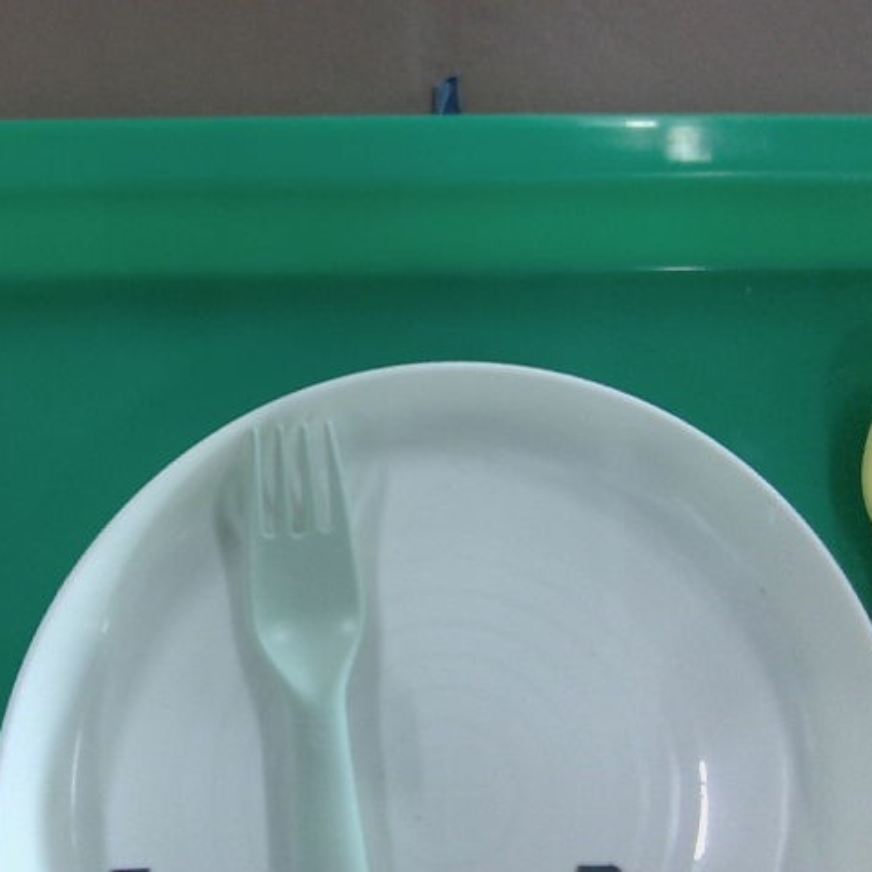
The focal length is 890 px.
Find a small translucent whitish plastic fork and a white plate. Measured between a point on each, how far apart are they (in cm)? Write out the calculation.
Small translucent whitish plastic fork: pixel (307, 600), depth: about 17.2 cm
White plate: pixel (622, 662), depth: about 18.0 cm
Offset across the image: about 6.5 cm
Depth offset = 18.0 - 17.2 = 0.8 cm
Distance = sqrt(offset across the image^2 + depth offset^2) = sqrt(6.5^2 + 0.8^2) = 6.5 cm
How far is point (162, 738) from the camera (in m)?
0.17
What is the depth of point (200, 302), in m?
0.19
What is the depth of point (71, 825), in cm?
16.4
